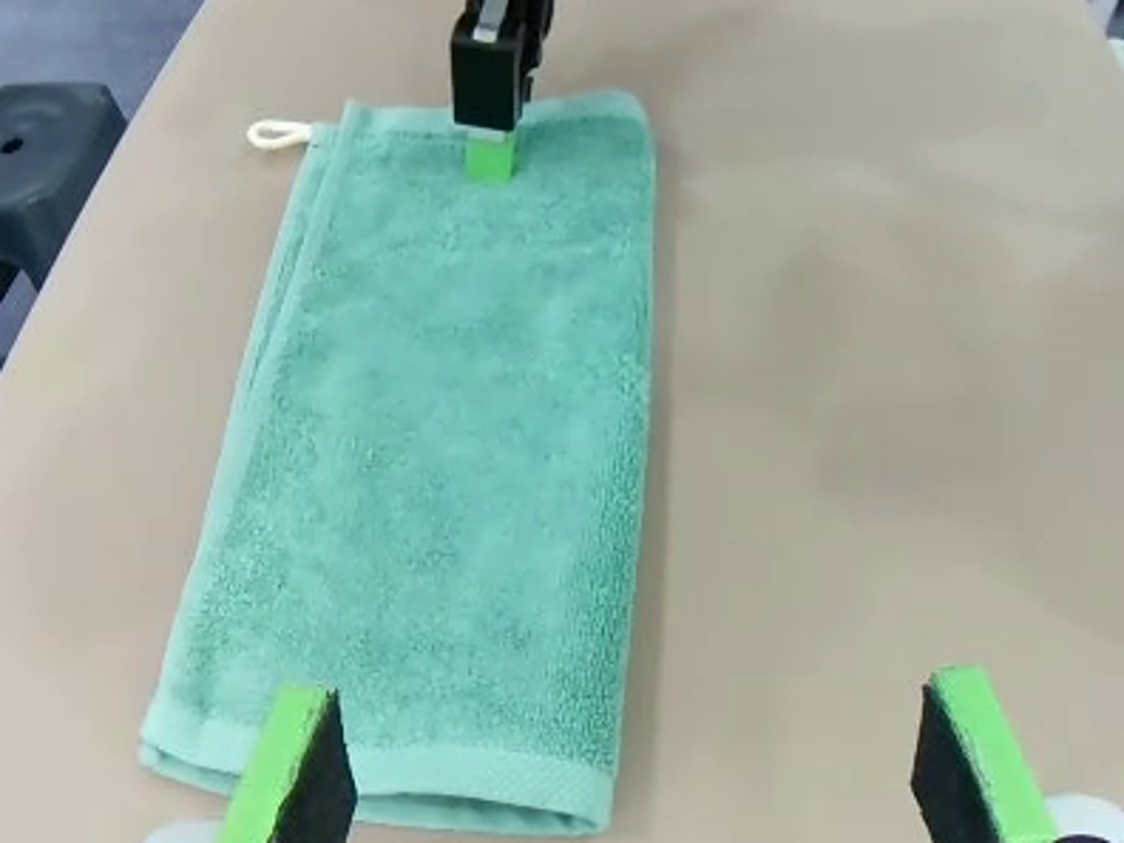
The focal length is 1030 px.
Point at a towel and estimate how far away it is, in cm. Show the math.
Position in the image: (452, 492)
Edge pixels: (224, 430), (645, 472)
Apparent size = √((645 - 224)² + (472 - 430)²) = 423 px
Real size ≈ 17.3 cm
Depth = focal length × real size / apparent size = 1030 × 17.3 / 423 = 42.1 cm
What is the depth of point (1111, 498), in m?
0.409
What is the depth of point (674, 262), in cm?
47.2
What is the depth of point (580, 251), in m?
0.460
